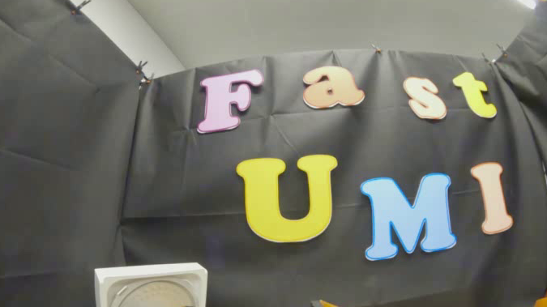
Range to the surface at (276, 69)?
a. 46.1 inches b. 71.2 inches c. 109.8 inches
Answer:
a
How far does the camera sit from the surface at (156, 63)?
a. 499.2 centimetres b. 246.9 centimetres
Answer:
b
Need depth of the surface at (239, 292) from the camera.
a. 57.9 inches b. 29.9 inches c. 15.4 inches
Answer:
b
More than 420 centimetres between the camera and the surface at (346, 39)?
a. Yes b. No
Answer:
b
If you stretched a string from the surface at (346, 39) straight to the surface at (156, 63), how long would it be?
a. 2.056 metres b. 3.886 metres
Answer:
a
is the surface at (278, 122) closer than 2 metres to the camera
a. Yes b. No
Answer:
a
